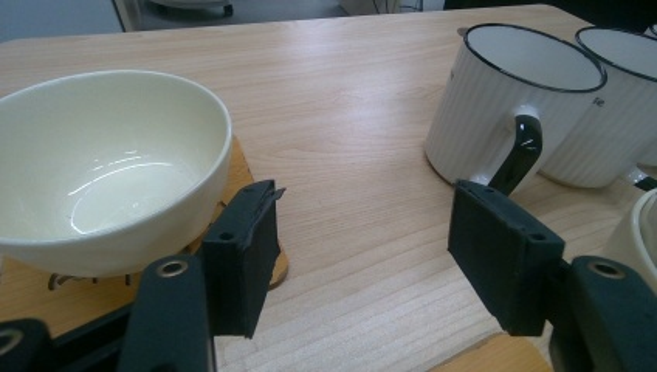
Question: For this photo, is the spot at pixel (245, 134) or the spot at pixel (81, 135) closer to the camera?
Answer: the spot at pixel (81, 135)

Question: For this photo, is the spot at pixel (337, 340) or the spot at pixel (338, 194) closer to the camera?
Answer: the spot at pixel (337, 340)

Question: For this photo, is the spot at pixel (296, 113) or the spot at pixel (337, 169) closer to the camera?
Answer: the spot at pixel (337, 169)

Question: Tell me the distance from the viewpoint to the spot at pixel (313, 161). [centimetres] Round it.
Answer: 26 centimetres

